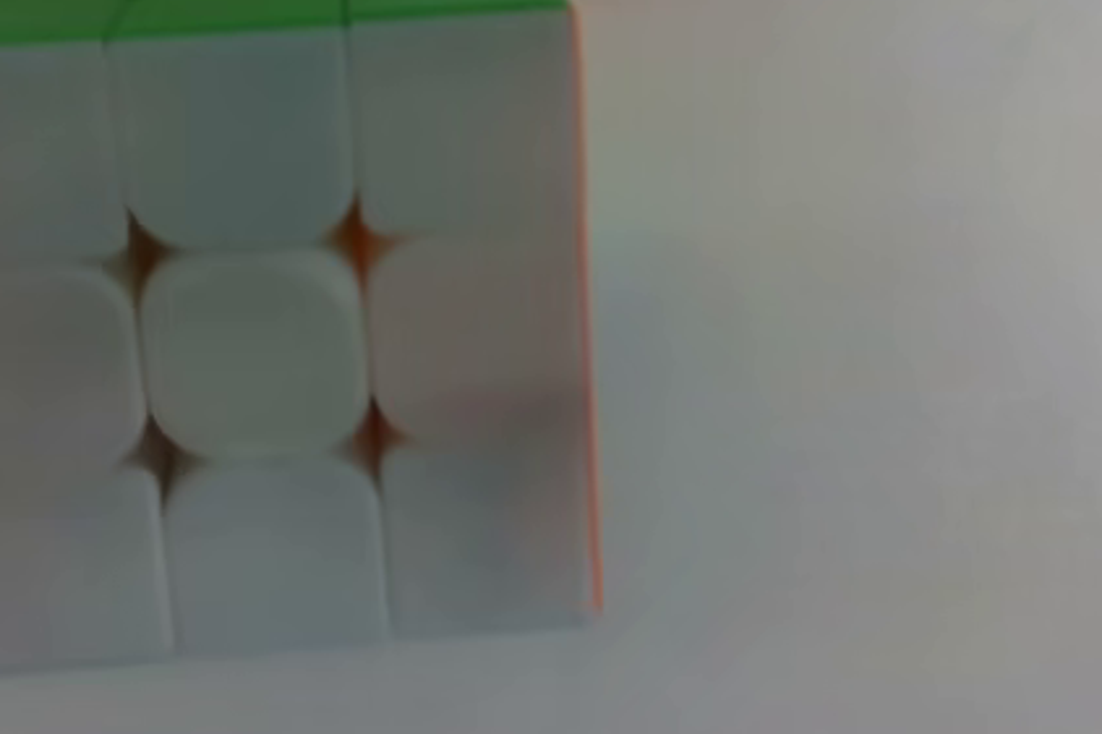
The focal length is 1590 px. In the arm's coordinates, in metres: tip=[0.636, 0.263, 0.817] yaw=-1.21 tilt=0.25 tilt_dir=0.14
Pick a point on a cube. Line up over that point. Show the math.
Cube: at (244, 343)
Where the gripper would land: (477, 487)
Error right in the image ≈ -0.019 m
Error up in the image ≈ 0.015 m
Image right, in the arm's axes = (cos(yaw), sin(yaw)) = (cos(-1.21), sin(-1.21)) = (0.353, -0.936)
Image up, in the arm's axes = (-sin(yaw), cos(yaw)) = (0.936, 0.353)
Move = error right × image right + error up × image up = -0.019 × (0.353, -0.936) + 0.015 × (0.936, 0.353) = (0.007, 0.023) m
New position = tip + move = (0.636, 0.263) + (0.007, 0.023) = (0.643, 0.286) m
Length of the move = √(0.007² + 0.023²) = 0.024 m
Lined up before moving (within 0.02 m)? 0.024 ≥ 0.02, so no
